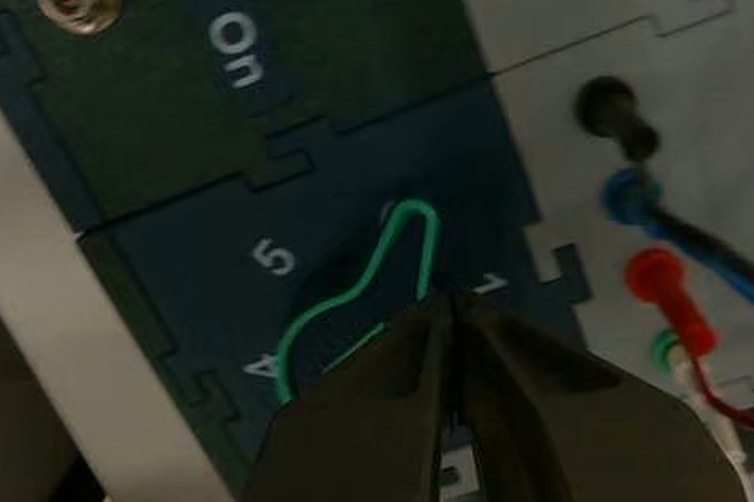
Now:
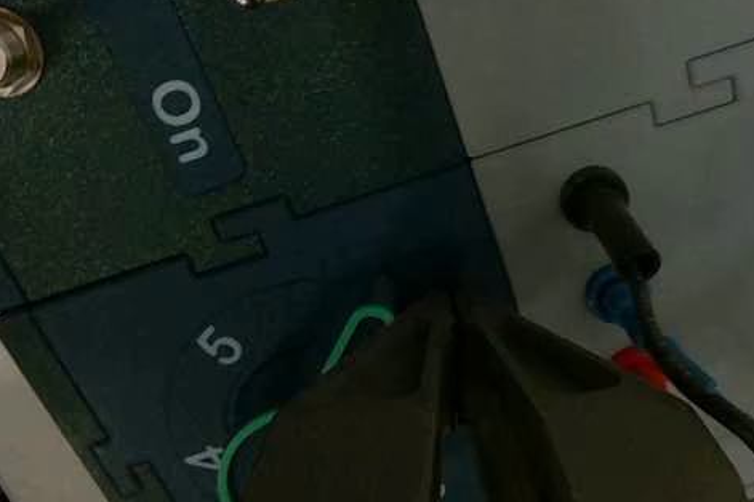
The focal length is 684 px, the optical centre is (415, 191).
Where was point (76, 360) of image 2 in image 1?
[148, 274]
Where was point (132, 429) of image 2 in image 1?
[197, 339]
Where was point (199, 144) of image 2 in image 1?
[252, 70]
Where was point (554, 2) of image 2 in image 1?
out of view
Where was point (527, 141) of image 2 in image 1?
[542, 56]
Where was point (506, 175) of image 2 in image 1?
[524, 88]
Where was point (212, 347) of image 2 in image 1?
[266, 259]
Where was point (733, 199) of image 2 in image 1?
[735, 103]
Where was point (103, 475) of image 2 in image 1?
[172, 384]
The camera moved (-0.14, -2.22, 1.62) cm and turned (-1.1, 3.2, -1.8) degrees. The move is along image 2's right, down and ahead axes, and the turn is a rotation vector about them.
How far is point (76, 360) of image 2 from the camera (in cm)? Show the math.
In image 1: (148, 274)
Lens distortion: small
Corrected for the turn = (148, 274) rotated by (1.1, -3.2, 1.8) degrees = (101, 253)
Parallax in y = 253 - 360 = -107 px
Pixels from centre = 253 - 191 = 62 px
Depth = (focal length * move down - pixels from centre * move ahead) / parallax = (684 * (-2.22) - 62 * 1.62) / (-107) = (-1518.48 - 100.44) / (-107) = -1618.92 / (-107) = 15.1 cm
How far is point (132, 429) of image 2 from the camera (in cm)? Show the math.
In image 1: (197, 339)
Lens distortion: small
Corrected for the turn = (197, 339) rotated by (1.1, -3.2, 1.8) degrees = (151, 320)
Parallax in y = 320 - 429 = -109 px
Pixels from centre = 320 - 191 = 129 px
Depth = (focal length * move down - pixels from centre * move ahead) / parallax = (684 * (-2.22) - 129 * 1.62) / (-109) = (-1518.48 - 208.98) / (-109) = -1727.46 / (-109) = 15.8 cm
